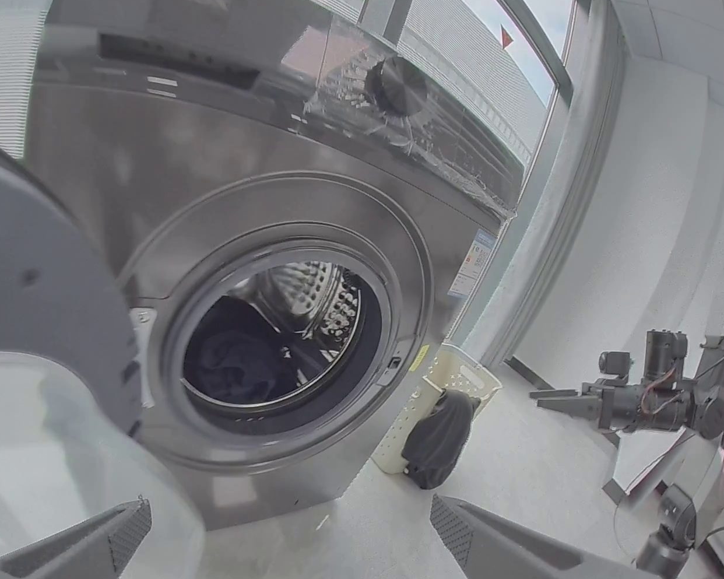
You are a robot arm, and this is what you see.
<question>So how far away from us is pixel [335, 153] in this picture?</question>
<answer>From the look of it, pixel [335, 153] is 11.0 inches from the camera.</answer>
<question>In this picture, how far from the camera is pixel [460, 469]?</question>
<answer>In camera coordinates, pixel [460, 469] has a depth of 39.8 inches.</answer>
<question>Looking from the camera, how much further away is pixel [536, 296] than pixel [337, 372]?</question>
<answer>Relative to the camera, pixel [536, 296] is deeper than pixel [337, 372] by 62.1 inches.</answer>
<question>Give the depth of pixel [141, 287] relative to the camera.</question>
<answer>The camera is separated from pixel [141, 287] by 9.0 inches.</answer>
<question>From pixel [267, 388], how far is pixel [335, 153]?</question>
<answer>The direct distance between pixel [267, 388] and pixel [335, 153] works out to 15.9 inches.</answer>
<question>What distance is pixel [267, 388] from the camera at?</question>
<answer>In this image, the depth of pixel [267, 388] is roughly 19.8 inches.</answer>
<question>Next, the distance between pixel [141, 287] and pixel [460, 469].</question>
<answer>Going straight from pixel [141, 287] to pixel [460, 469] covers 46.6 inches.</answer>
<question>What depth does the camera see pixel [272, 426] at?</question>
<answer>Along the camera's viewing axis, pixel [272, 426] is 17.2 inches out.</answer>
